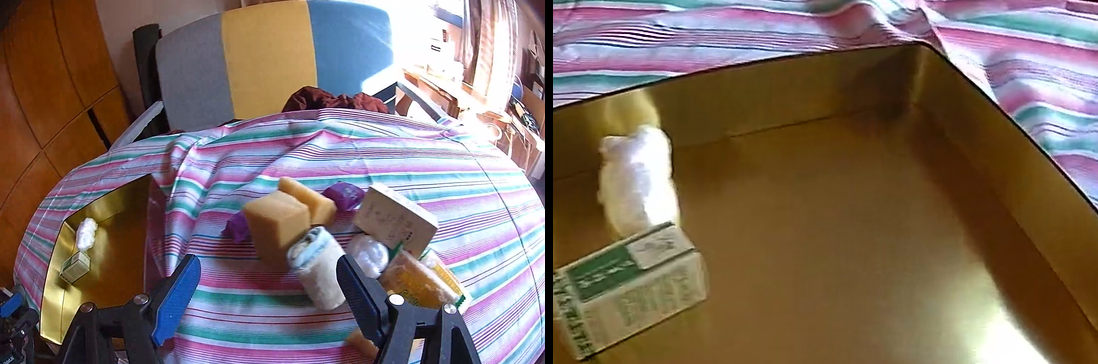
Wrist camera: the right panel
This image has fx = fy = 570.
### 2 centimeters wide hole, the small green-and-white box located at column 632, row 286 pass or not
no

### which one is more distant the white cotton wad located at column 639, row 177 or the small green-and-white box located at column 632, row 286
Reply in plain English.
The white cotton wad is farther.

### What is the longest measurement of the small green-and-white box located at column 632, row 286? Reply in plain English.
My estimate is 7.2 centimeters.

